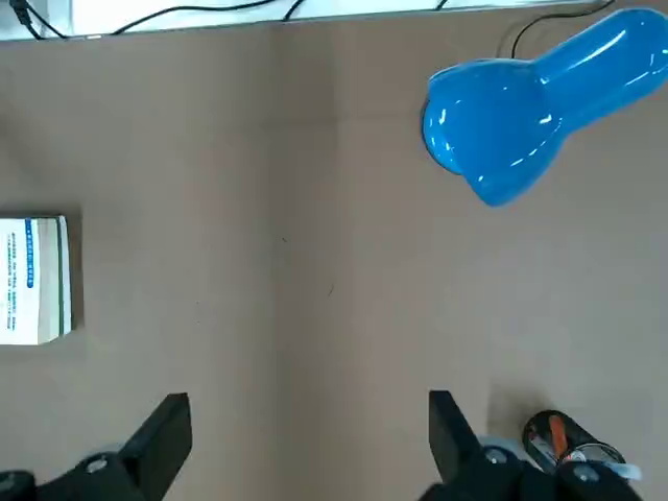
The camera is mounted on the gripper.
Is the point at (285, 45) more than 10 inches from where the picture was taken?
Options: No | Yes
Yes
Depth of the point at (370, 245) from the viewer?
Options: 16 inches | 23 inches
23 inches
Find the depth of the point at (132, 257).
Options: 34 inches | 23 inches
23 inches
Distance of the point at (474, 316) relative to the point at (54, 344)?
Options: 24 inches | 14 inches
24 inches
